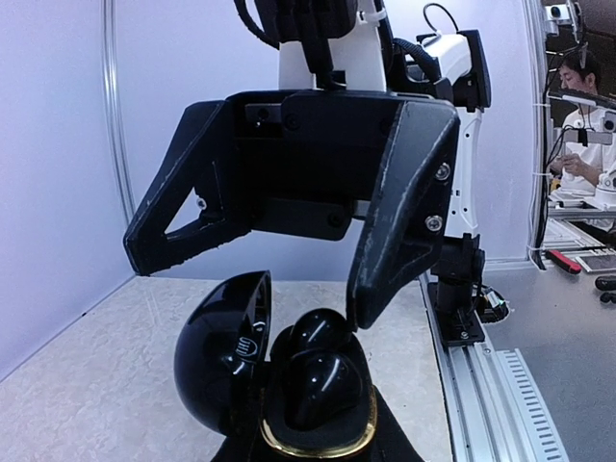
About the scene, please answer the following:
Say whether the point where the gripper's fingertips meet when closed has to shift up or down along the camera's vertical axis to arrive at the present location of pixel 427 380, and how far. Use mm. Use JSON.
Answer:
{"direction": "down", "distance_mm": 147}

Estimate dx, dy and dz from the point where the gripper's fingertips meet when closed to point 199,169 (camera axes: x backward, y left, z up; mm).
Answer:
(-31, 43, 75)

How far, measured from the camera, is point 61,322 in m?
0.60

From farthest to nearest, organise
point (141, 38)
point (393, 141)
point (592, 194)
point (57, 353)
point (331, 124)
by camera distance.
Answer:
point (592, 194)
point (141, 38)
point (57, 353)
point (331, 124)
point (393, 141)

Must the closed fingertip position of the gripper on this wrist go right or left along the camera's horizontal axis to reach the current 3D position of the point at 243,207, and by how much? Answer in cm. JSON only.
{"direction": "left", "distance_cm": 3.2}

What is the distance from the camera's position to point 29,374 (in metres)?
0.42

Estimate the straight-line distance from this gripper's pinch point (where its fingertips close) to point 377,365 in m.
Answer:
0.39

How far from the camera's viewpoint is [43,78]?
527mm

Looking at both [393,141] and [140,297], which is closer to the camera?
[393,141]

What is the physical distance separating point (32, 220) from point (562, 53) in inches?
46.27

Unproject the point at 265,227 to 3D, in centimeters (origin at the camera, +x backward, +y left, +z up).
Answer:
(-16.5, 2.1, 0.2)

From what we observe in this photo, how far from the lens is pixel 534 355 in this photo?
39.7 centimetres

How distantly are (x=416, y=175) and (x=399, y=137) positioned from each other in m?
0.02

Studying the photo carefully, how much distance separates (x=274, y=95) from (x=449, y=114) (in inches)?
2.94

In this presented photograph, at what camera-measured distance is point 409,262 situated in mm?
115

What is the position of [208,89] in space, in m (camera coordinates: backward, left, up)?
(-0.721, 0.234, 0.330)

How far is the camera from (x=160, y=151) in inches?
31.06

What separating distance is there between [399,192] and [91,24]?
0.95m

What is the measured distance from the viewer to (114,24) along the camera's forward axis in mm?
693

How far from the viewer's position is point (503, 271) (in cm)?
65.6

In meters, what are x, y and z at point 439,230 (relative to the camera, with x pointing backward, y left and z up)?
(-0.123, -0.049, 0.001)

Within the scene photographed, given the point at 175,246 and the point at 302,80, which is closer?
the point at 175,246

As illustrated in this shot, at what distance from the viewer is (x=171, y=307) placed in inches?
25.74

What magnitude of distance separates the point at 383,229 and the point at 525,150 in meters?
0.74

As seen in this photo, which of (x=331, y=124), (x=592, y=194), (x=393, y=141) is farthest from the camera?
(x=592, y=194)

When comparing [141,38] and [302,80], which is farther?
[141,38]

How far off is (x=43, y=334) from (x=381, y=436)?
0.77 m
